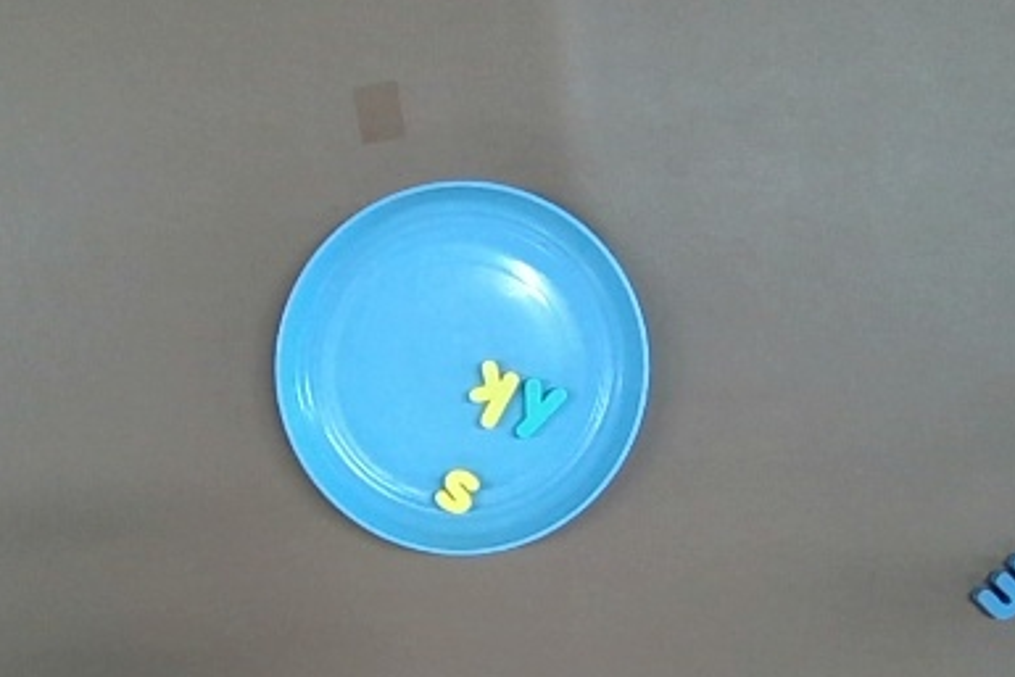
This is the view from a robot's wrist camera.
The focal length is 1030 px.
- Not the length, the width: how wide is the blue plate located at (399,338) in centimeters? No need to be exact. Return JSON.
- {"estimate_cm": 20}
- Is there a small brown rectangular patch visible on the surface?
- Yes, there is.
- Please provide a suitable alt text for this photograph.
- Three small toy letters, two yellow and one teal, rest on a round blue plate on a brownish-grey surface.
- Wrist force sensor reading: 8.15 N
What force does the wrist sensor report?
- 8.15 N
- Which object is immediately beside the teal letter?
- A yellow letter resembling a "k" is immediately beside the teal letter.
